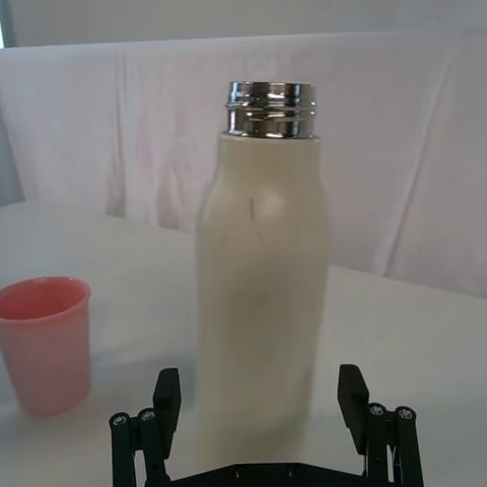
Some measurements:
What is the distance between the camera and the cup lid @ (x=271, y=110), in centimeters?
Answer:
16.2 centimeters
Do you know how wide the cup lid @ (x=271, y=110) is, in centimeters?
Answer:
2.1 centimeters
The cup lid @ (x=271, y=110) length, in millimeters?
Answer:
37 millimeters
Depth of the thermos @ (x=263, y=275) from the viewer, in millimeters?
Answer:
172 millimeters
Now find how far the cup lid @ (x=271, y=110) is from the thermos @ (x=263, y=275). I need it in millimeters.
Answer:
69 millimeters
